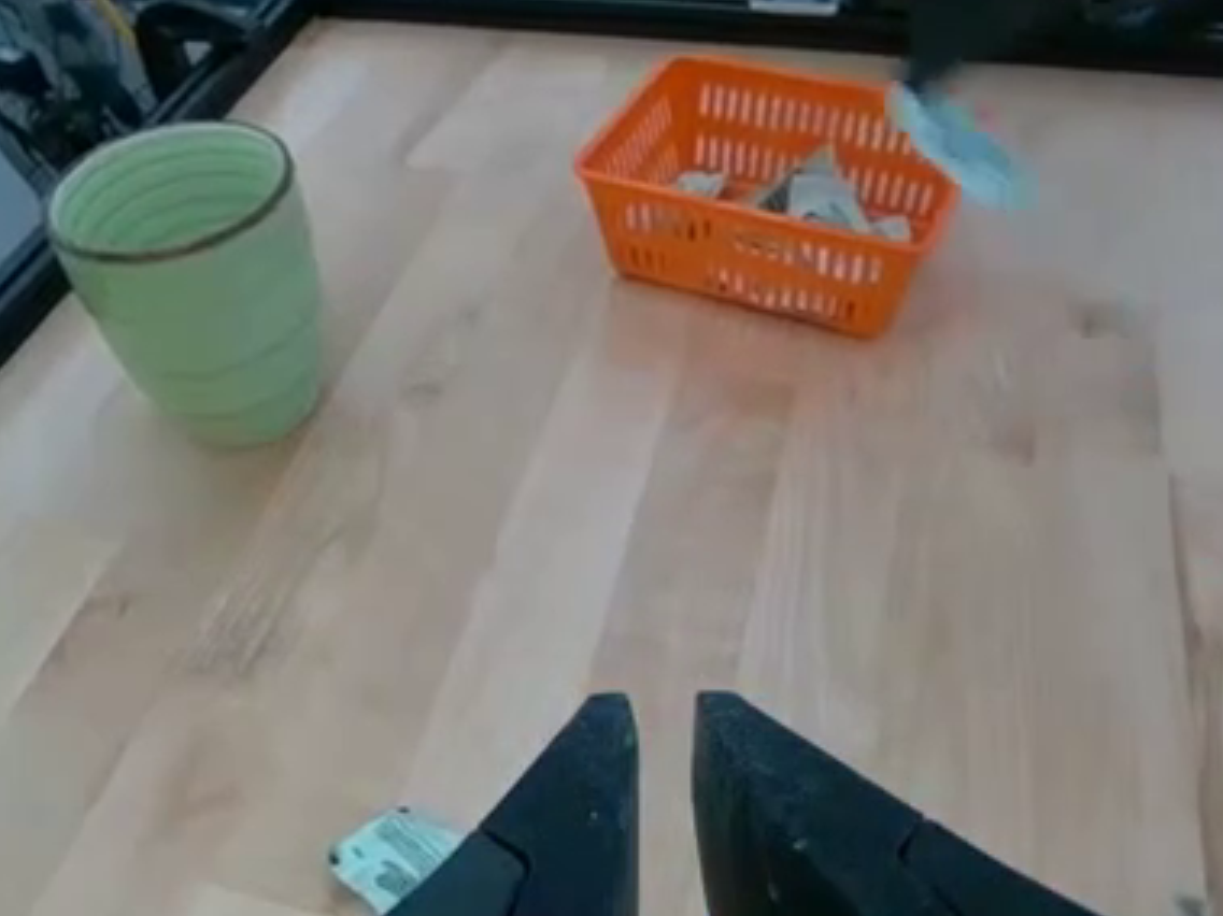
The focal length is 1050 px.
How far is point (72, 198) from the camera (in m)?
0.366
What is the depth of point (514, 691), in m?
0.342
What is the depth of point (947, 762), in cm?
31.6
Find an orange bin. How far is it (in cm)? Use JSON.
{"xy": [730, 117], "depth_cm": 49.6}
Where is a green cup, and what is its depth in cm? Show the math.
Location: (237, 278)
Endpoints: (153, 129), (232, 445)
Apparent size = √((232 − 153)² + (445 − 129)²) = 326 px
Actual size ≈ 12.0 cm
Depth = focal length × actual size / apparent size = 1050 × 12.0 / 326 = 38.7 cm
